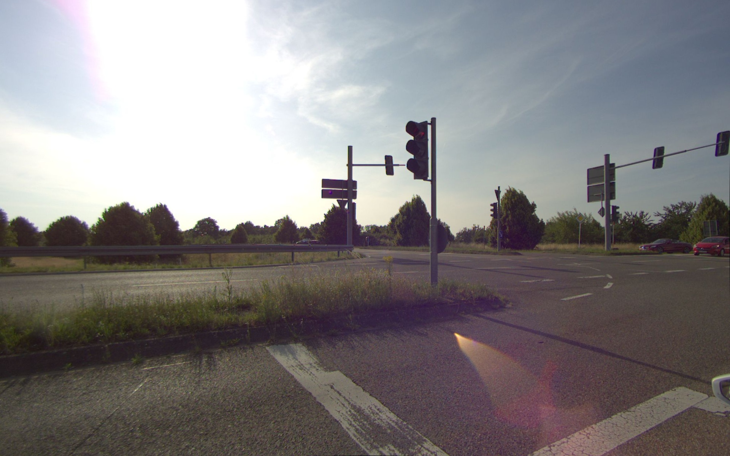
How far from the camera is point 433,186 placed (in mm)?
7824

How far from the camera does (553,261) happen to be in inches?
717

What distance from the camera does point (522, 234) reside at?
45797mm

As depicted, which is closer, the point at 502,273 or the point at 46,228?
the point at 502,273

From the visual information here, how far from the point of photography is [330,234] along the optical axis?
213ft

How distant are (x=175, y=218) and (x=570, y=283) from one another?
187 ft

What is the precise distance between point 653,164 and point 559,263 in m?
15.2

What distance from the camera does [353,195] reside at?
2630 centimetres

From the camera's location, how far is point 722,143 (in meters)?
22.4

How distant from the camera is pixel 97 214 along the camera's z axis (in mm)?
36565

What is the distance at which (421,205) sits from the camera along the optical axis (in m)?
56.9

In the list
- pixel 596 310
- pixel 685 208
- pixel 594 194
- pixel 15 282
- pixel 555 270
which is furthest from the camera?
pixel 685 208

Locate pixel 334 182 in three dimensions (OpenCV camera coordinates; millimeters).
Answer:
(-2301, -3185, 26041)

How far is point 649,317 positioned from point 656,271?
986 cm

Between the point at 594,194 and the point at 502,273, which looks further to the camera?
the point at 594,194

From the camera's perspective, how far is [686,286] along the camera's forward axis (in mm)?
10422

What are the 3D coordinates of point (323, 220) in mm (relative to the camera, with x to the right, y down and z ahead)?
(-7717, -1653, 65397)

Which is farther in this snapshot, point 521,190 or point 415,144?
point 521,190

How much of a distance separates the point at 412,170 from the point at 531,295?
12.8ft

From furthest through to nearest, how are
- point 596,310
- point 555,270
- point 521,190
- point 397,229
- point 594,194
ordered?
point 397,229 > point 521,190 > point 594,194 > point 555,270 > point 596,310

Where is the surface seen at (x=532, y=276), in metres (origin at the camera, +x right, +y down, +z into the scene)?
(5.31, 1.41, 12.08)

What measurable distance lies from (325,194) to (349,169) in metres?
2.34

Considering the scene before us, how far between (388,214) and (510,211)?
28646 mm
